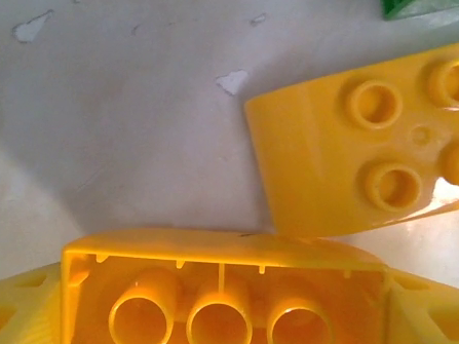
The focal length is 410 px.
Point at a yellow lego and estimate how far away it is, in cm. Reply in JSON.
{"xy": [435, 130], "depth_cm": 7.6}
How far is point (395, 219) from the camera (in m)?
0.077
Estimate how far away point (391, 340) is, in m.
0.078
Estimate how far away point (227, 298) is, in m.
0.076
